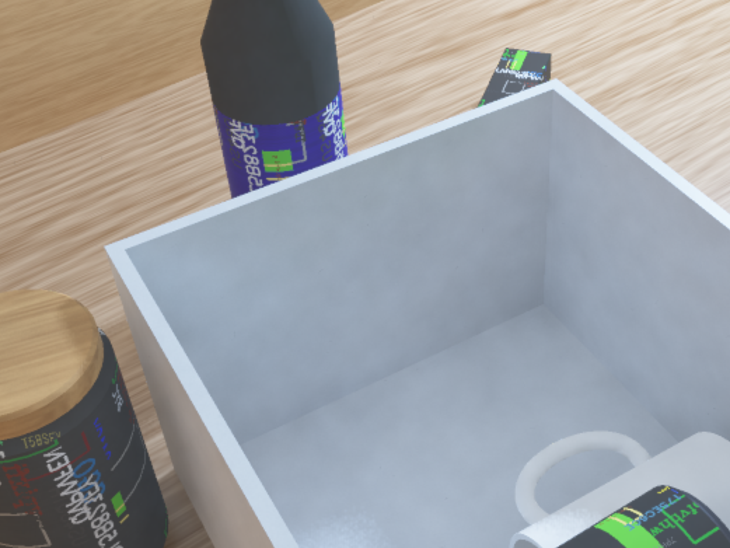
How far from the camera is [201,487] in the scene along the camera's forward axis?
21.27 inches

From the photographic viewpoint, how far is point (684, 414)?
597mm

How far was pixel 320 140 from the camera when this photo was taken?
638 mm

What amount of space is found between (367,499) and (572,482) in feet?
0.374

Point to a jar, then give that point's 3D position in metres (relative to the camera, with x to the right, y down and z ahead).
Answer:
[39, 444], at (-0.140, 0.074, 0.484)

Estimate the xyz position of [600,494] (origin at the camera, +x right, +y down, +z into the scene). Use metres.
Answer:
(0.113, 0.106, 0.519)

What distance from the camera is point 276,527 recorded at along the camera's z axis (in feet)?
1.307

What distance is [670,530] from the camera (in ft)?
1.393

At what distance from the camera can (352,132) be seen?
866 millimetres

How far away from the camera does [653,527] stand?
0.428 metres

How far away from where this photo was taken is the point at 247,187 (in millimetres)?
659

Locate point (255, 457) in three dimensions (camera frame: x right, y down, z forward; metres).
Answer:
(-0.062, 0.105, 0.633)

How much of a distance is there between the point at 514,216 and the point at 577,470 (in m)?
0.151

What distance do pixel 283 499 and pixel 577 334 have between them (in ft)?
0.686

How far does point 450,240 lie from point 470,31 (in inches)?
15.74
